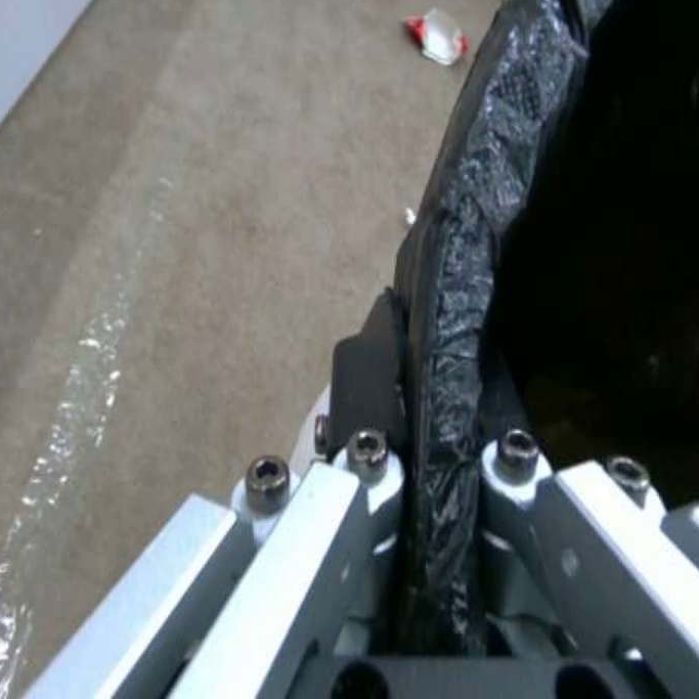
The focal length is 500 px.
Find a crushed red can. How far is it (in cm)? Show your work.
Pixel: (434, 30)
Edge pixels: (422, 46), (456, 24)
Size in the image = sqrt((456 - 422)^2 + (46 - 24)^2) = 40 px
Physical size ≈ 9.8 cm
Distance from the camera = focal length * physical size / size in the image = 500 * 9.8 / 40 = 122.5 cm
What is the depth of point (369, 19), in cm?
116.8
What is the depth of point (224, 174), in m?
0.758
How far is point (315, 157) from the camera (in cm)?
85.0
